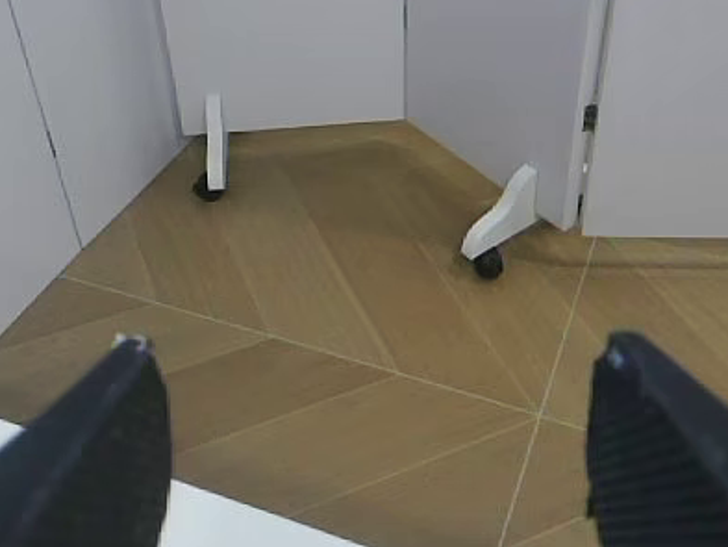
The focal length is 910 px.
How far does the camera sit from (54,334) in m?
1.336

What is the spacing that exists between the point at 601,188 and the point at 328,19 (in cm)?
51.7

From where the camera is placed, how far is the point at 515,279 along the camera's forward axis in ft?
4.550

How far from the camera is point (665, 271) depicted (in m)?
1.387

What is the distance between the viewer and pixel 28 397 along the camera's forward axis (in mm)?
1246

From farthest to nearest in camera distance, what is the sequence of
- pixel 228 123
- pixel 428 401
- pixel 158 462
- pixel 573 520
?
pixel 228 123 > pixel 428 401 > pixel 573 520 > pixel 158 462

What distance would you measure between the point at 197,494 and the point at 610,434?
0.252 m

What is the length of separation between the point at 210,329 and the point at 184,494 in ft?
3.296

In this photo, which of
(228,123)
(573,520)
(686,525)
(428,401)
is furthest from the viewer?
(228,123)

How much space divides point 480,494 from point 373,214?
548 millimetres

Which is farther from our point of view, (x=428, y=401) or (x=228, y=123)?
(x=228, y=123)

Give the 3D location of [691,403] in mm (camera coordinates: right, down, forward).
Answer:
(35, 14, 99)

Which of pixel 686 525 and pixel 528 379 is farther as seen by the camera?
pixel 528 379

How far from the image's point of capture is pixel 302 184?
1581 millimetres

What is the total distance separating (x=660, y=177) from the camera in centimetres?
129.5

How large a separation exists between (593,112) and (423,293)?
14.39 inches

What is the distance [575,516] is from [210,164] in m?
0.834

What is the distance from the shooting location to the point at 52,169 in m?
1.341

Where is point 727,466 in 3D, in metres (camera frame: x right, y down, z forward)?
(0.033, 0.018, 0.086)

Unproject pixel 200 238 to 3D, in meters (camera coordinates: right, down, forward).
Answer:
(-0.264, -0.058, 1.483)

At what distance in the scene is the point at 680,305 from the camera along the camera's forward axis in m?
1.336

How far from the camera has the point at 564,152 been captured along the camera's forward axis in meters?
1.290

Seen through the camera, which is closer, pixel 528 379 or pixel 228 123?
pixel 528 379
